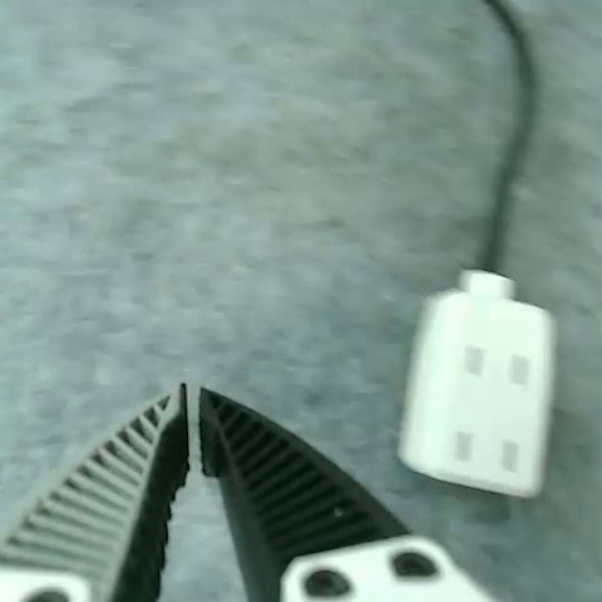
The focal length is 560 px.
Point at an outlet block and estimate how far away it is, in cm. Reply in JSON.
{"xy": [478, 390], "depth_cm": 14.2}
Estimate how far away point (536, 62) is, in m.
0.176
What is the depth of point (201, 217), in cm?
17.2
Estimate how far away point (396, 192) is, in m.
0.171
